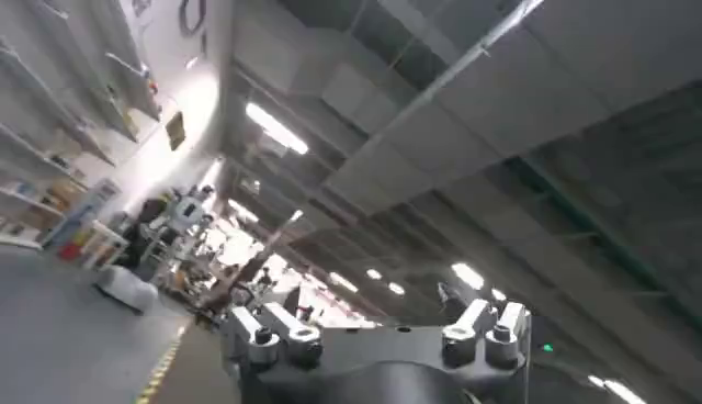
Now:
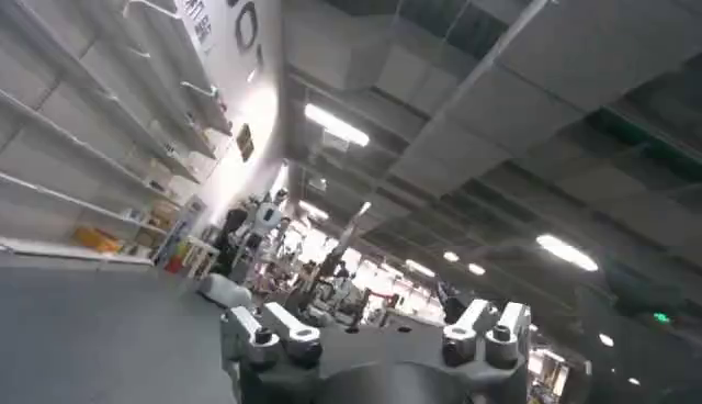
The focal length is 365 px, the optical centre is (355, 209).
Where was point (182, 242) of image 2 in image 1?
[84, 227]
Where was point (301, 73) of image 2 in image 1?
[247, 69]
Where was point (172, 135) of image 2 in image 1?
[87, 108]
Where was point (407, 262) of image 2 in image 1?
[331, 275]
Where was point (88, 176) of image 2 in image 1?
out of view
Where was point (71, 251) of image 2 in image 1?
out of view
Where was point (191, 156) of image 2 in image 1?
[107, 135]
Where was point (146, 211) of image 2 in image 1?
[40, 188]
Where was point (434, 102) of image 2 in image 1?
[375, 124]
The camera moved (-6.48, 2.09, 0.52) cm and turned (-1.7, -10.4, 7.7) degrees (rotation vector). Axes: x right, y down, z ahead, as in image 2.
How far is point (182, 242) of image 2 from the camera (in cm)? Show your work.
Same point in image 1: (84, 227)
Lens distortion: small
Without the rotation = (84, 227) rotated by (1.7, 10.4, -7.7) degrees = (179, 243)
Shift in x = 179 - 182 = -3 px, too small to triangulate
Depth by eye: about 476.5 cm
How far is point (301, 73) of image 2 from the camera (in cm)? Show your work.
Same point in image 1: (247, 69)
Lens distortion: small
Without the rotation = (247, 69) rotated by (1.7, 10.4, -7.7) degrees = (297, 73)
Shift in x = 297 - 301 = -4 px, too small to triangulate
Depth by eye: about 582.8 cm
